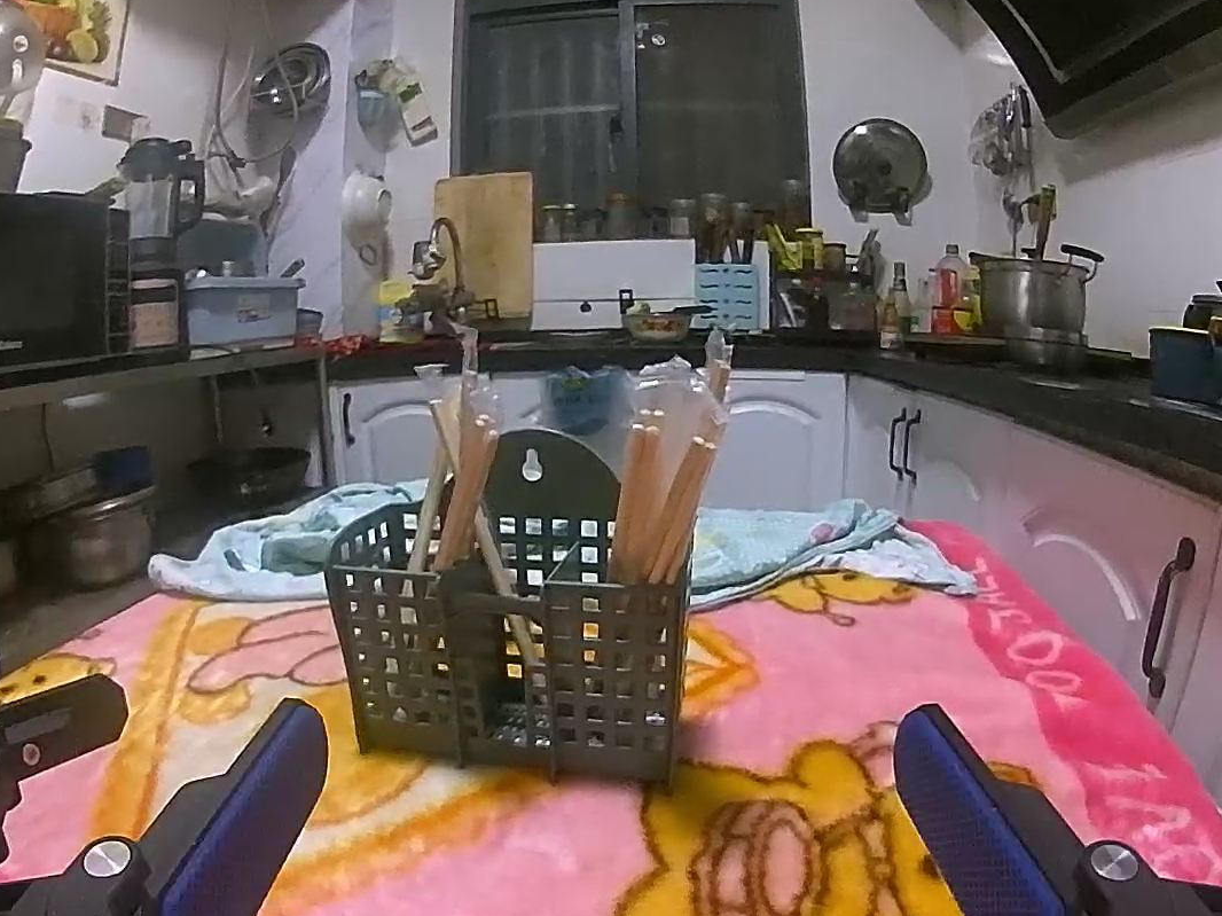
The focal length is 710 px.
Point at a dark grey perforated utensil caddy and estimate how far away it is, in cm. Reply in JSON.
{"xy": [441, 682], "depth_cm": 33.3}
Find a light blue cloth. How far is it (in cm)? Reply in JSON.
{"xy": [275, 557], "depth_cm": 61.7}
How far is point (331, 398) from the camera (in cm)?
164.5
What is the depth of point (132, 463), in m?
1.125
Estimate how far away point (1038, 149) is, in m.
1.395
